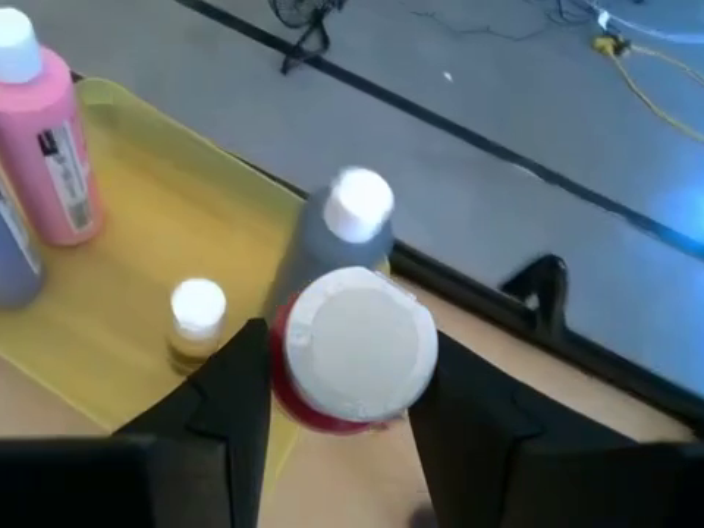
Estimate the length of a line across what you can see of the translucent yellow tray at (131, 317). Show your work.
Real size ≈ 19.2 cm
Edge pixels: (7, 359), (167, 119)
Apparent size = √((167 - 7)² + (359 - 119)²) = 288 px
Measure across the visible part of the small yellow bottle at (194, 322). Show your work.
Real size ≈ 2.5 cm
Edge pixels: (172, 322), (224, 324)
Apparent size = √((224 - 172)² + (324 - 322)²) = 52 px
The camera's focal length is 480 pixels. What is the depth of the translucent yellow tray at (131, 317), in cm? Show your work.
Distance from the camera = focal length × real size / apparent size = 480 × 19.2 / 288 = 32.0 cm
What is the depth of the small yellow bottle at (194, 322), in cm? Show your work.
Distance from the camera = focal length × real size / apparent size = 480 × 2.5 / 52 = 23.1 cm
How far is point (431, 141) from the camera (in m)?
1.70
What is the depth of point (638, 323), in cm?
151.4
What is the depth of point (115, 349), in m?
0.32
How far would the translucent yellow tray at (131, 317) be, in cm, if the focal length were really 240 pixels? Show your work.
Distance from the camera = focal length × real size / apparent size = 240 × 19.2 / 288 = 16.0 cm
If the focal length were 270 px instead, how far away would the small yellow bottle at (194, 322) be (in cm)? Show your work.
Distance from the camera = focal length × real size / apparent size = 270 × 2.5 / 52 = 13.0 cm
